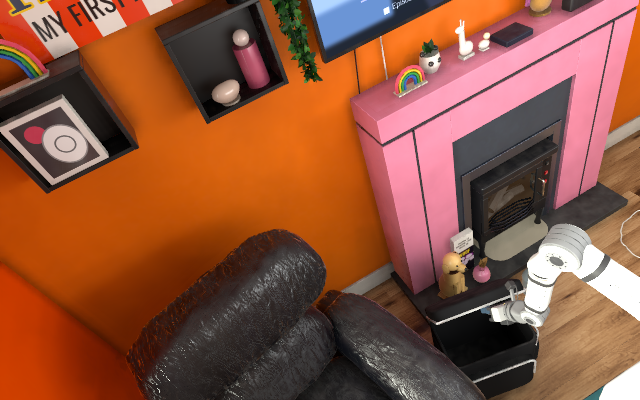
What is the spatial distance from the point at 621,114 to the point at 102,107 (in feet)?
8.642

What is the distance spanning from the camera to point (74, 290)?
1593 mm

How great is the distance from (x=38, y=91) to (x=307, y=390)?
50.25 inches

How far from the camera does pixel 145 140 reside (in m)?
1.390

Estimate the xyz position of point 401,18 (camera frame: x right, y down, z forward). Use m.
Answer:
(0.266, -0.592, 1.443)

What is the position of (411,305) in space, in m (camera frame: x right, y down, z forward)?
(0.466, 0.538, 2.254)

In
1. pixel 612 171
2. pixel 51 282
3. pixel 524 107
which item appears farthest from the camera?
pixel 612 171

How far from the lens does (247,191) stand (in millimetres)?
1674

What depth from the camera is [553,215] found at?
7.708 ft

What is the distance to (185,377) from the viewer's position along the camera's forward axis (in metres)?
1.237

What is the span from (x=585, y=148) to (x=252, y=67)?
1.718 m

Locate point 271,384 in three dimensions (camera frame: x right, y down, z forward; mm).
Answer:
(-157, 597, 1430)

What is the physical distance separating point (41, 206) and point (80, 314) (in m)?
0.509

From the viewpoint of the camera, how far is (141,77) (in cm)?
127.9

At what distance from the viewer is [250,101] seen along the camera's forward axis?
1.339 m

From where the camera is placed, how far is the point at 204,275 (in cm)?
140.3

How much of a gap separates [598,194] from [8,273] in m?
2.675

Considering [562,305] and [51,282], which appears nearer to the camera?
[51,282]

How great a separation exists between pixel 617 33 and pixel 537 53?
16.69 inches

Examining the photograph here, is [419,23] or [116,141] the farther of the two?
[419,23]

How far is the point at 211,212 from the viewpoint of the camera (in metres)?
1.658

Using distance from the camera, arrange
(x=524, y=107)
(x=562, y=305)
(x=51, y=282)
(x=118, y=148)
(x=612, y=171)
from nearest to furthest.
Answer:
(x=118, y=148) → (x=51, y=282) → (x=524, y=107) → (x=562, y=305) → (x=612, y=171)

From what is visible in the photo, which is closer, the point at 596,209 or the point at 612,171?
the point at 596,209
